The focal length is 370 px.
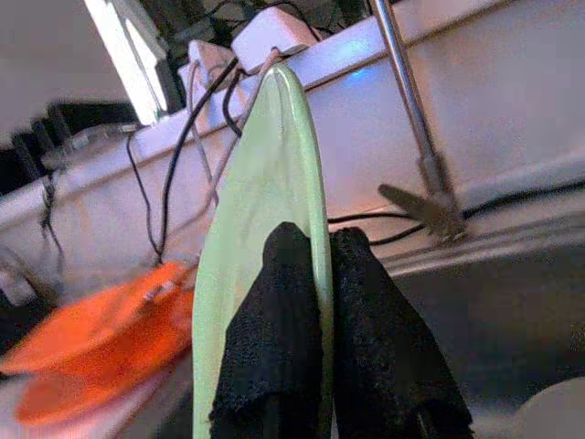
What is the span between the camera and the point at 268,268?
0.07 meters

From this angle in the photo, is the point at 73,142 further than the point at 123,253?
No

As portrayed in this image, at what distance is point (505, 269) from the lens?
12.65 inches

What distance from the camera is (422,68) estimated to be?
380 mm

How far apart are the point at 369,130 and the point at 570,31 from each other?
20.1 cm

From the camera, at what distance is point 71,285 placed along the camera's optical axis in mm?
637

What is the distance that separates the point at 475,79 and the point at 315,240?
1.235 feet

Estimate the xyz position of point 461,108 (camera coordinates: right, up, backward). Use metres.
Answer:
(0.179, 0.112, -0.386)

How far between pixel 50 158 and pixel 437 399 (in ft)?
1.91

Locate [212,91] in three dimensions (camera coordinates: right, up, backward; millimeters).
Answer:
(-96, 148, -439)

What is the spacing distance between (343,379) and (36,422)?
385mm

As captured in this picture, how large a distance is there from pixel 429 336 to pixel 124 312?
0.43 m

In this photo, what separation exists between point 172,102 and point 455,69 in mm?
372

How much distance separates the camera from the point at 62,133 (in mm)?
601

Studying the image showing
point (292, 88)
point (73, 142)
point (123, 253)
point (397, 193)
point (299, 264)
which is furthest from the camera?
point (123, 253)

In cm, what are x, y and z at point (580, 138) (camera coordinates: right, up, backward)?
(28.9, 7.6, -36.5)

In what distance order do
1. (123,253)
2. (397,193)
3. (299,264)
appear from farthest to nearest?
(123,253)
(397,193)
(299,264)

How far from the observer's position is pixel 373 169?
0.43m

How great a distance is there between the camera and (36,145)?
64.9 cm

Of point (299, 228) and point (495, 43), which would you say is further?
point (495, 43)

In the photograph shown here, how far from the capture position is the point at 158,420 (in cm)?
28.1

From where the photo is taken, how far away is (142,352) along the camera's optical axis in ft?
1.20

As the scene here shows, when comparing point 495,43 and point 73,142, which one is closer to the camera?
point 495,43
